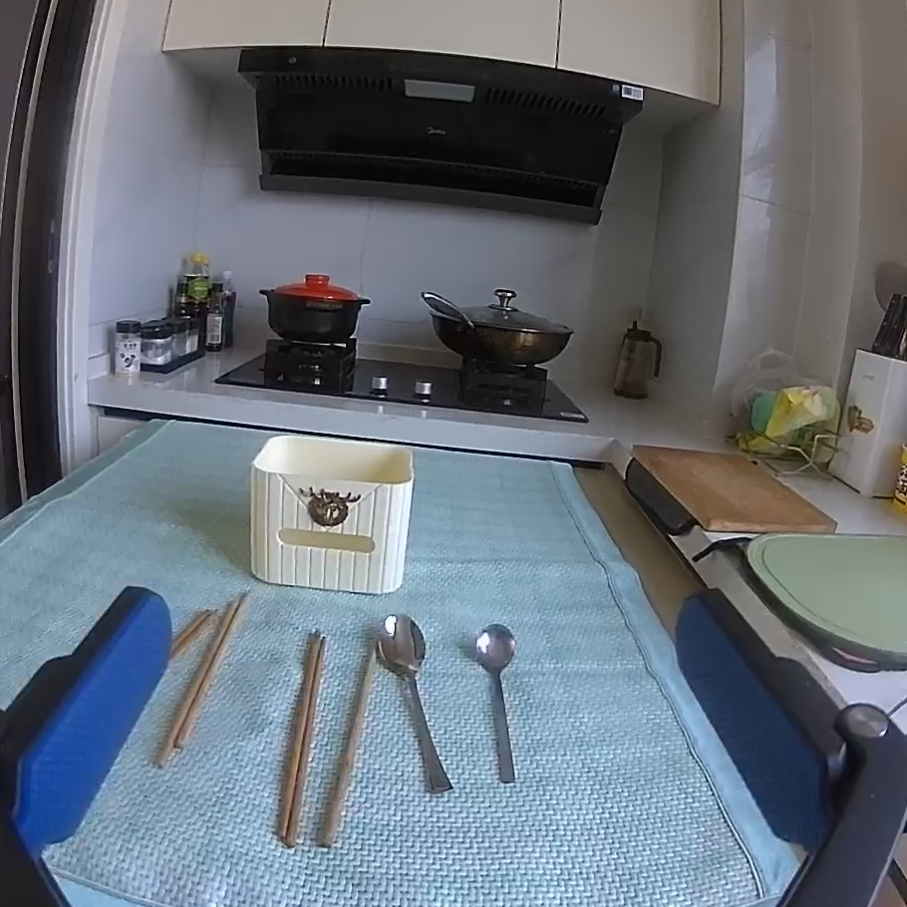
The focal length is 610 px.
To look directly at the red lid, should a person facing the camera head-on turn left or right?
right
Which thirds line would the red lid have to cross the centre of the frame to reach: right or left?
right
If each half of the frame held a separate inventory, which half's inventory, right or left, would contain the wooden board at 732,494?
right
